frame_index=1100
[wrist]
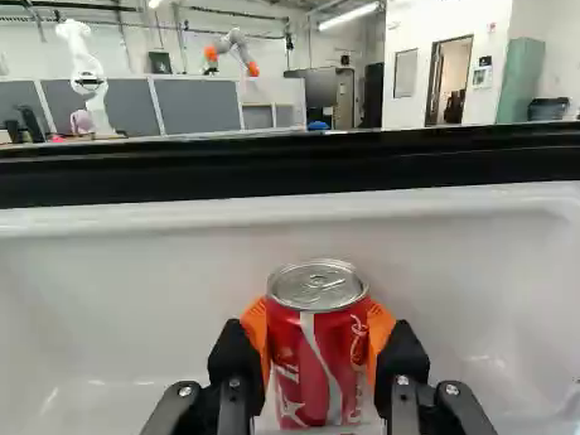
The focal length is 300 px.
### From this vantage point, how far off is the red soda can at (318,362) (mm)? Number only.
140

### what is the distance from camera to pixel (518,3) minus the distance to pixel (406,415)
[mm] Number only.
5122

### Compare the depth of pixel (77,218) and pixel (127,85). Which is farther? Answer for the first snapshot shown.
pixel (127,85)

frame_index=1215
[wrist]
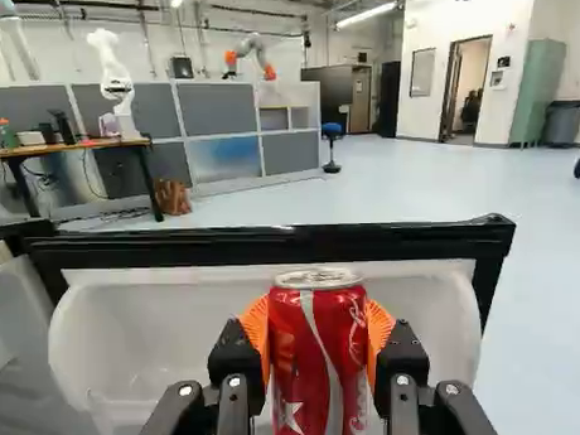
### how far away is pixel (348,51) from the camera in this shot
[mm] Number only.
7675

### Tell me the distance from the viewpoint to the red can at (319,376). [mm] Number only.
139

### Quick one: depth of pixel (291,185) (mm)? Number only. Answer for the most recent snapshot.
3966

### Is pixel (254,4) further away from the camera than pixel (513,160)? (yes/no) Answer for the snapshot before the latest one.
Yes

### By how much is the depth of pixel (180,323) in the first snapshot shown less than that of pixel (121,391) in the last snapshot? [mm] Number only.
110

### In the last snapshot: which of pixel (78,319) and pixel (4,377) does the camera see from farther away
pixel (4,377)

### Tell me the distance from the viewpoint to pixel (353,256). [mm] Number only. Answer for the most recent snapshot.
278

